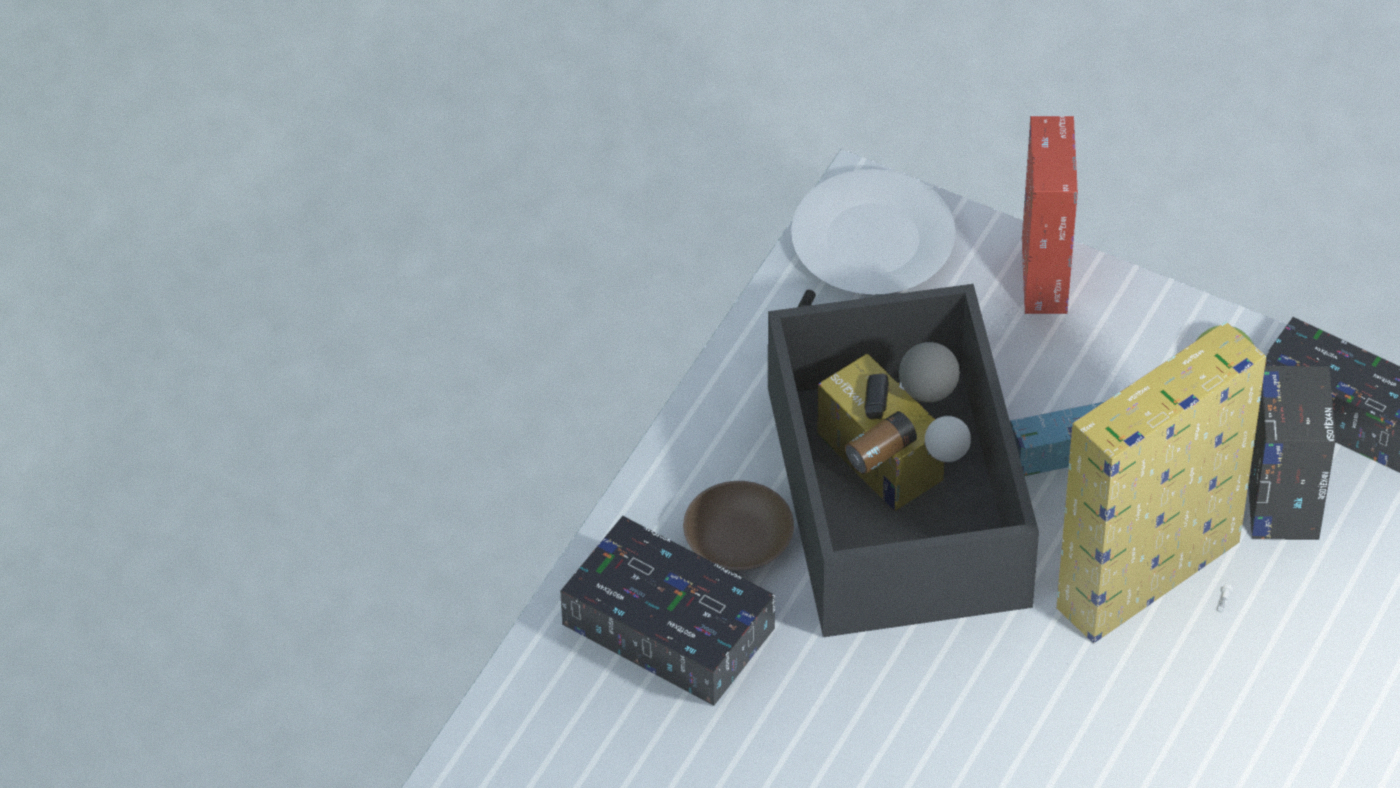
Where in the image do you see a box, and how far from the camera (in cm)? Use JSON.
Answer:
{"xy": [1158, 481], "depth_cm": 401.8}

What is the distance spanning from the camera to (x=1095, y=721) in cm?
409.7

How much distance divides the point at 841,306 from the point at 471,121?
1258mm

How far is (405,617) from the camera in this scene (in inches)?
195.18

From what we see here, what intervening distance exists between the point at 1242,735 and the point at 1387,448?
1.143 ft

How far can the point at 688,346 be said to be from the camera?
5193mm

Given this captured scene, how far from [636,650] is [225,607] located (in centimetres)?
96.8

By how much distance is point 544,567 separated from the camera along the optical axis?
4998 millimetres

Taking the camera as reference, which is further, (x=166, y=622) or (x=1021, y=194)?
(x=1021, y=194)

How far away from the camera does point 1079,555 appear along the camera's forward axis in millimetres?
4079

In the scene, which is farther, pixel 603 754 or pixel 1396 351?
pixel 1396 351

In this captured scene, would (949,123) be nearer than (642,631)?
No

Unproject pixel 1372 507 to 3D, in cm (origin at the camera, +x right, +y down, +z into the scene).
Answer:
(64.1, 10.8, 424.6)

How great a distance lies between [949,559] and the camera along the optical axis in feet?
13.432

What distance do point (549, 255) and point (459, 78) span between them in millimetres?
307

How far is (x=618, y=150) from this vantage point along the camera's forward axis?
17.657ft

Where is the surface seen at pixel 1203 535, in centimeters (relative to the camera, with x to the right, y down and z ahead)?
(47.0, 13.2, 415.6)

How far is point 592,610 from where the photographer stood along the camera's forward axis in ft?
13.511
